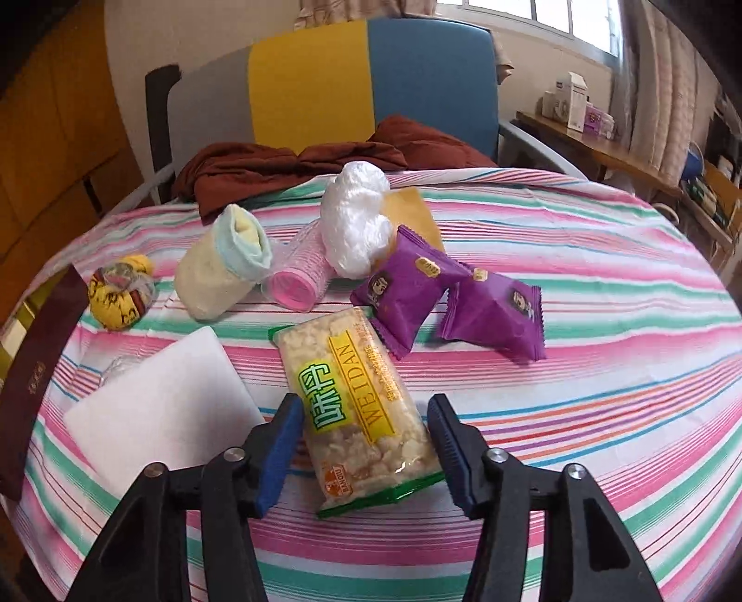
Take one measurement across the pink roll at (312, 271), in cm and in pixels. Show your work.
Real size ~ 3.2 cm
Edge pixels: (286, 254), (329, 282)
Apparent size = sqrt((329 - 286)**2 + (282 - 254)**2) = 51 px
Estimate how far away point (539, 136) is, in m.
0.696
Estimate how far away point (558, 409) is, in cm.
12.1
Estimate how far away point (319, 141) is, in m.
0.722
